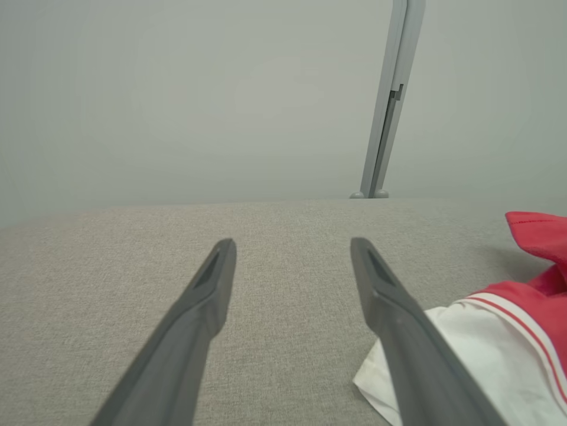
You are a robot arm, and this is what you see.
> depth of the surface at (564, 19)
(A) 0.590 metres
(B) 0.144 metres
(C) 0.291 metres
A
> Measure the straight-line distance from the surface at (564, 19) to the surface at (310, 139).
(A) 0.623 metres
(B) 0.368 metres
A
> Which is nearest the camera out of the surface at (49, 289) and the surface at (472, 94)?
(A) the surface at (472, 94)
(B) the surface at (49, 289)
B
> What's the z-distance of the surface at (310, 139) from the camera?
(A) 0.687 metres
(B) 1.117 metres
A
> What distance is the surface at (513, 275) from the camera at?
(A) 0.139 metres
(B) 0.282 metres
B
